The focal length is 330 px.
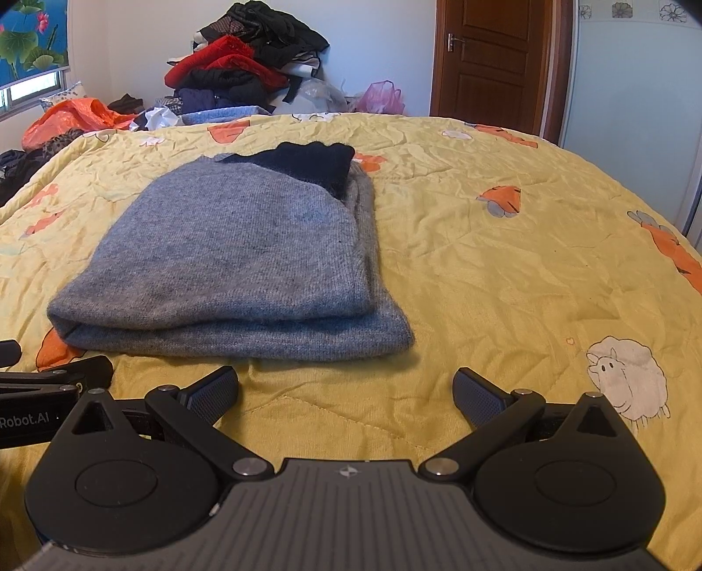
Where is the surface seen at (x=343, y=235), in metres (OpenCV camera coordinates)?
(-0.002, -0.033, 0.182)

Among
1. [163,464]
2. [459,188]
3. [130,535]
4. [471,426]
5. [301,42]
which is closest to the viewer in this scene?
[130,535]

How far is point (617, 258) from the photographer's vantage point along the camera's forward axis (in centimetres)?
23.0

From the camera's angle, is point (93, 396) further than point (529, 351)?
No

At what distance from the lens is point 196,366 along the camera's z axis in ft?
0.496

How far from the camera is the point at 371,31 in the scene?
1693 mm

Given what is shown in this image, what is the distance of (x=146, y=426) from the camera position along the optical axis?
74mm

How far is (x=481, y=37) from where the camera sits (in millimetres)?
1599

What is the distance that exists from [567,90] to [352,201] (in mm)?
1369

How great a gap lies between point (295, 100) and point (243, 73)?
14.19 inches

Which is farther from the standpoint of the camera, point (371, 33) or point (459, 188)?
point (371, 33)

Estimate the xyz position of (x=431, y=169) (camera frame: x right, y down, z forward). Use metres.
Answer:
(0.104, -0.153, 0.371)

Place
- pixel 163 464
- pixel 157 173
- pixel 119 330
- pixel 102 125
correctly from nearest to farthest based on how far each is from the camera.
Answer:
pixel 163 464
pixel 119 330
pixel 157 173
pixel 102 125

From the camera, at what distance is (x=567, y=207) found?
0.999 ft

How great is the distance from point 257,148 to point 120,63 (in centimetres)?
273.3

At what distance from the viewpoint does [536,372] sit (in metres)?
0.146

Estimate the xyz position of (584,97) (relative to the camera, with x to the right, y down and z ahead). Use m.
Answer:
(0.928, -0.769, 0.844)

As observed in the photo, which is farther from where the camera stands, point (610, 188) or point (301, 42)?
point (301, 42)

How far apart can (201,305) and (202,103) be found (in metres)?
1.653

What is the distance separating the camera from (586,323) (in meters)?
0.169

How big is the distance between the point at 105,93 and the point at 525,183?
308.4 cm

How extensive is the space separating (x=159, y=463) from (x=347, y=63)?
2.431m

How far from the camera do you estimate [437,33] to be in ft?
5.402
